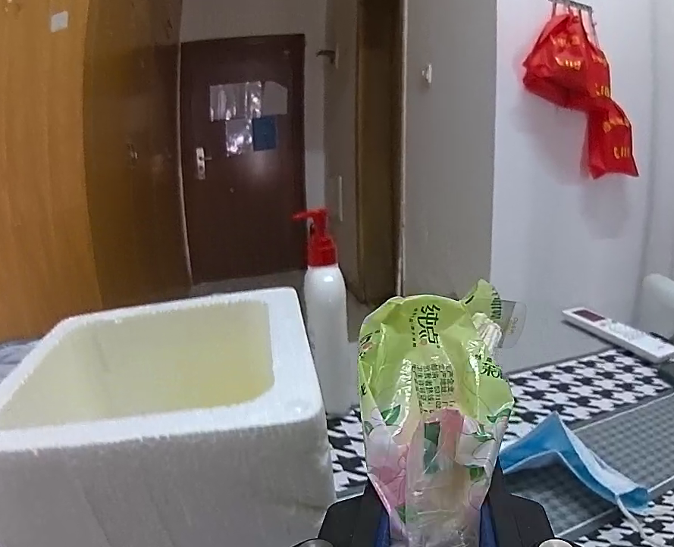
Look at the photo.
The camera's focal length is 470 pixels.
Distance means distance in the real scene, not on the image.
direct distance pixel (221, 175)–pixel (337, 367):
3604 mm
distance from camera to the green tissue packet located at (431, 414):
100 mm
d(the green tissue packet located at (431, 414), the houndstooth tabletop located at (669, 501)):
320 mm
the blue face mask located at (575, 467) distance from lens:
292 mm
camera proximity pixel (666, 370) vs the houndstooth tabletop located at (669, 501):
The houndstooth tabletop located at (669, 501)
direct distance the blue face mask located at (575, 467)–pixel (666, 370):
266 mm
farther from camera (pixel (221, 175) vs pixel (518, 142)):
Pixel (221, 175)
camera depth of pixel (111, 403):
309 mm
